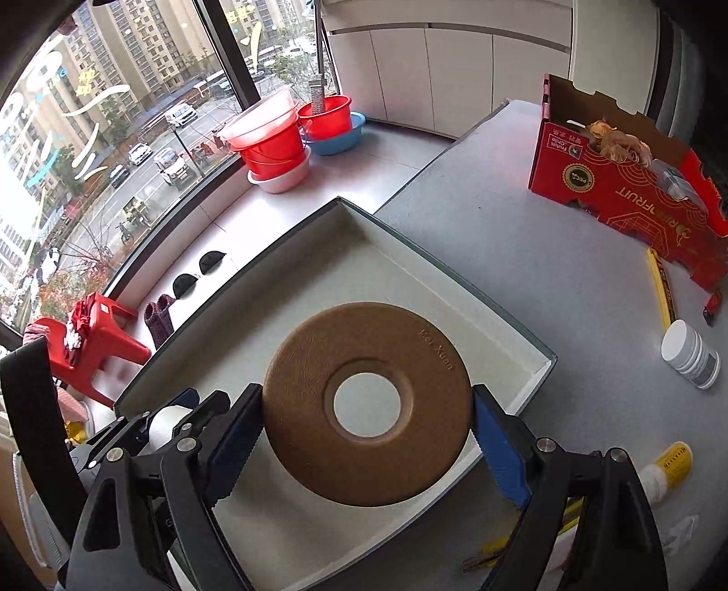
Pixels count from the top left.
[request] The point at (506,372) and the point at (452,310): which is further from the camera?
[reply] the point at (452,310)
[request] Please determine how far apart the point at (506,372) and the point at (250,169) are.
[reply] 52 in
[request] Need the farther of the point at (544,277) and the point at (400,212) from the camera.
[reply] the point at (400,212)
